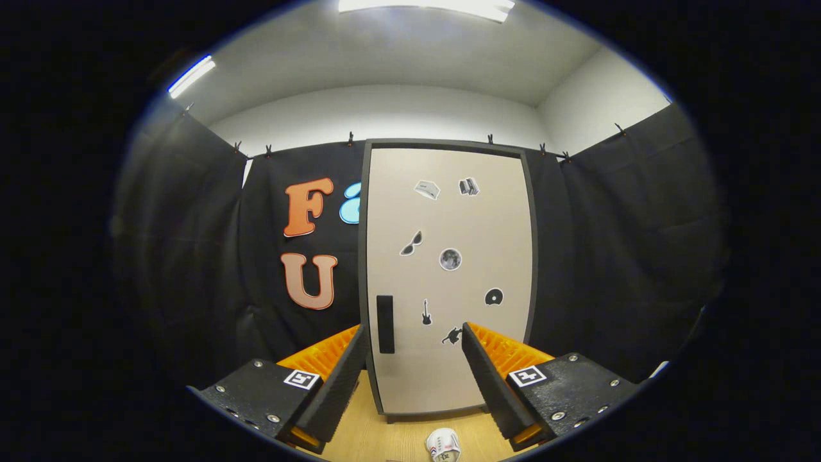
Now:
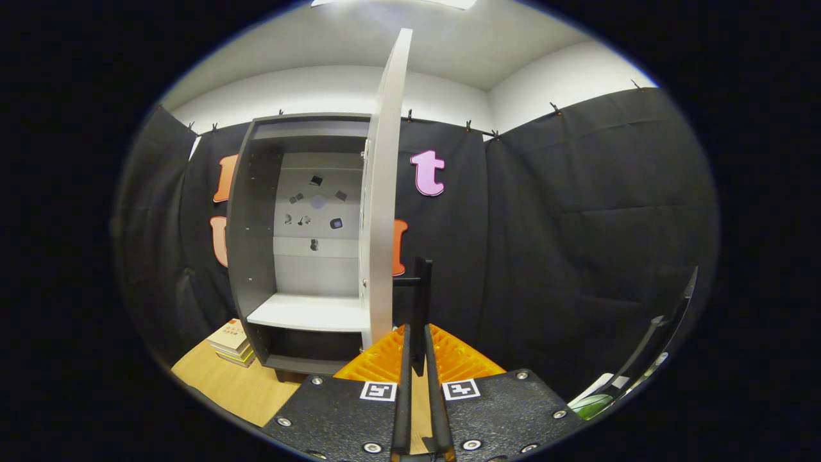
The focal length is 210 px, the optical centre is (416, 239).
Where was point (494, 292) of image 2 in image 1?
[581, 312]
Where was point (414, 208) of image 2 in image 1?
hidden
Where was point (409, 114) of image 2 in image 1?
[490, 139]
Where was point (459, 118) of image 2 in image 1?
[526, 140]
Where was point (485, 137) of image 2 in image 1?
[558, 160]
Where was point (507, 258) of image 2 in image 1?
[593, 279]
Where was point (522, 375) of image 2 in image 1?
on the gripper
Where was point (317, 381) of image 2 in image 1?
on the gripper
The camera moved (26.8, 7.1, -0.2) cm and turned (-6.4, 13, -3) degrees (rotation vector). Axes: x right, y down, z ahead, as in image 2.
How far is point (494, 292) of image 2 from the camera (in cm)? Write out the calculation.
In image 1: (581, 312)
Lens distortion: too large to triangulate
Depth by eye ≈ 111.4 cm
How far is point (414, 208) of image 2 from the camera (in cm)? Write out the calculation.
In image 1: hidden, so can't triangulate
Depth by eye ≈ 104.2 cm
